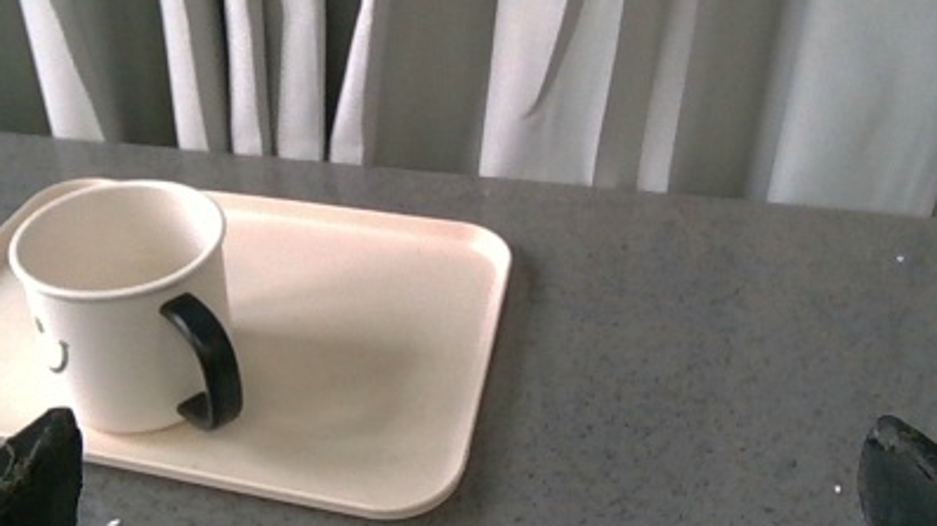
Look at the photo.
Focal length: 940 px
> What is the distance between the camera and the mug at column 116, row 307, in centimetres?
Somewhere near 38.3 cm.
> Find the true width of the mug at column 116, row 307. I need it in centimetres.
Roughly 8.0 cm.
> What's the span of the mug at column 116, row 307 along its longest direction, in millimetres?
About 119 mm.
